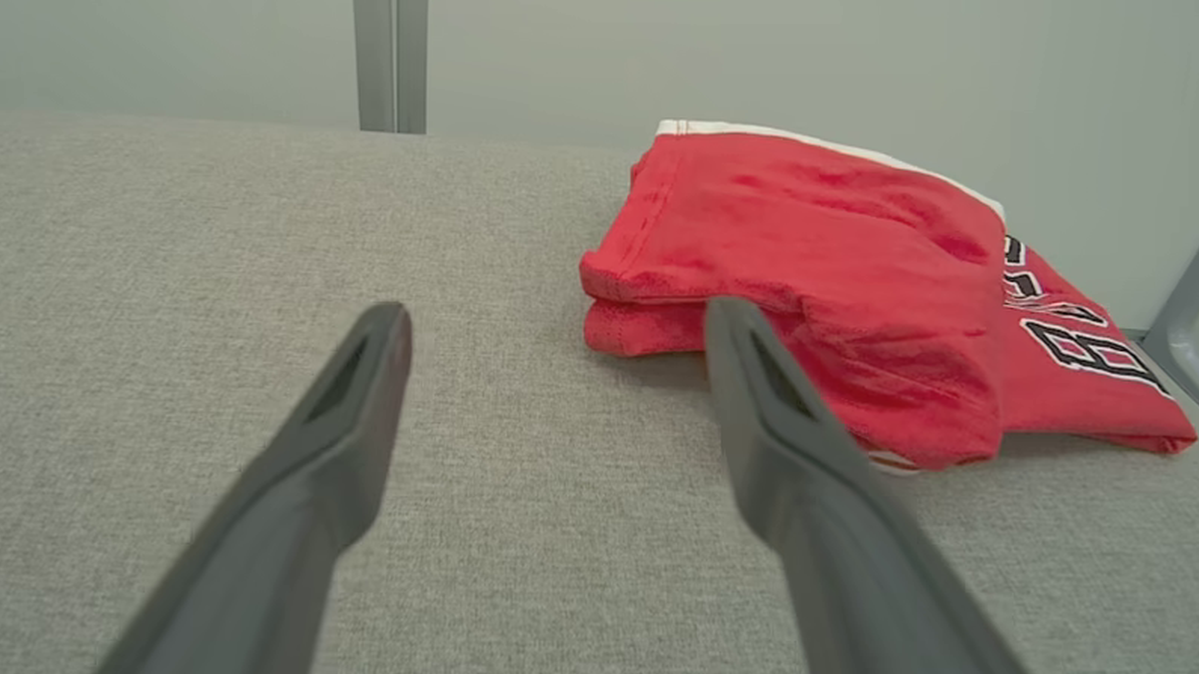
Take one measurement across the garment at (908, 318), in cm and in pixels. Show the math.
Real span ≈ 25.9 cm
Endpoints: (624, 205), (1197, 433)
Span in the image = √((1197 - 624)² + (433 - 205)²) = 617 px
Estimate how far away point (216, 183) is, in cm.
39.2
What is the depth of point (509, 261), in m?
0.353
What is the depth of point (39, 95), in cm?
72.3
